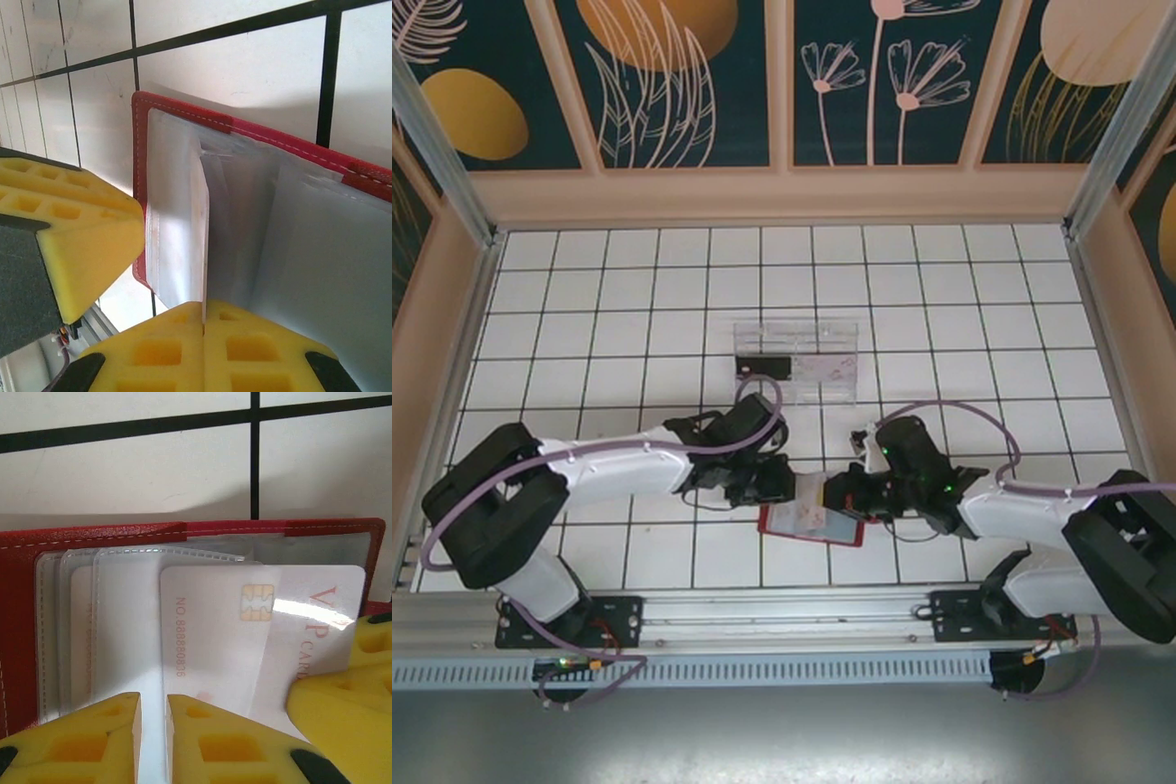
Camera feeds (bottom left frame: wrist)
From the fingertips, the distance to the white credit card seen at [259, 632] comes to 3.7 cm.
